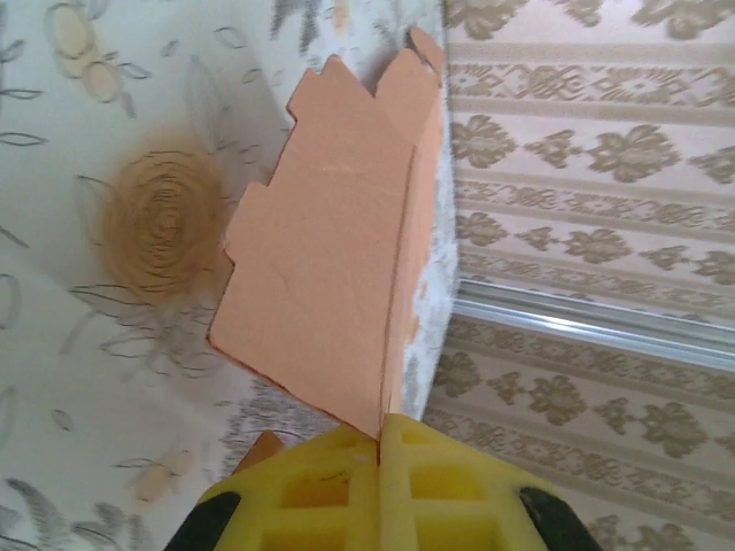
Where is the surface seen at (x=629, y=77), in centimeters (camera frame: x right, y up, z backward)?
(19.5, 15.0, -33.5)

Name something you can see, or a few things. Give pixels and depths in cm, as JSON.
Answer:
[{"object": "blank", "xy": [327, 264], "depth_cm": 9.5}]

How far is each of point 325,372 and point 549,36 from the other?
13.43 inches

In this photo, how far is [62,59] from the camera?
0.287ft

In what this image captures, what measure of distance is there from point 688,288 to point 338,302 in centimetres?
57.1

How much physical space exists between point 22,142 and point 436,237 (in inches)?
14.88

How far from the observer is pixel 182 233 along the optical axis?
126 mm

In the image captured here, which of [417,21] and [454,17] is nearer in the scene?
[417,21]

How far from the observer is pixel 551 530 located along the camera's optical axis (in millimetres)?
53

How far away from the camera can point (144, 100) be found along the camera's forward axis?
0.106 metres

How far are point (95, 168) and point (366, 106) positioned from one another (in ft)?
0.231

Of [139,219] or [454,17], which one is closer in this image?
[139,219]

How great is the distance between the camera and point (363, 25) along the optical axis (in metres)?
0.207

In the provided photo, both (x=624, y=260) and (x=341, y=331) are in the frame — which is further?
(x=624, y=260)

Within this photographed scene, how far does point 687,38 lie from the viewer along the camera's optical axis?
0.300 meters

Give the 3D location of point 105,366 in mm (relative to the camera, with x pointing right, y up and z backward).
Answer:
(-66, -22, -110)

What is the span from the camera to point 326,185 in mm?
103

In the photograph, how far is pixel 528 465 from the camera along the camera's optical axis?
55.2 centimetres
